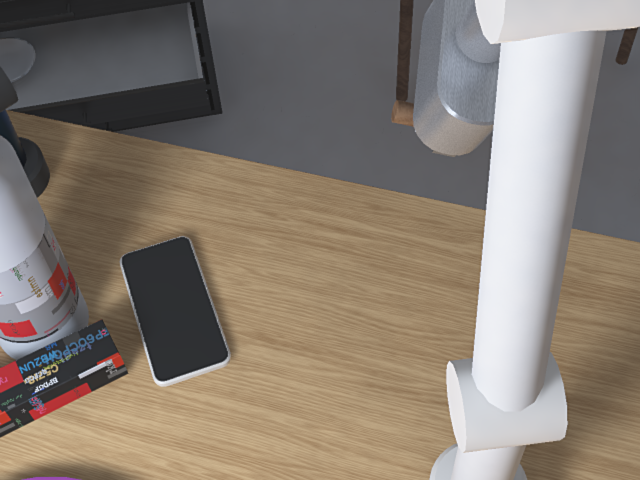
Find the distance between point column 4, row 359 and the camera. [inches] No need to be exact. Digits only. 35
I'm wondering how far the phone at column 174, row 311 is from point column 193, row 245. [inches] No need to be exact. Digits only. 3
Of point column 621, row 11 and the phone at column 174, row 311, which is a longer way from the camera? phone at column 174, row 311
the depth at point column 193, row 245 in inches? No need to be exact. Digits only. 38
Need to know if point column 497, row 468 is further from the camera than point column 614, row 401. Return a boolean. false
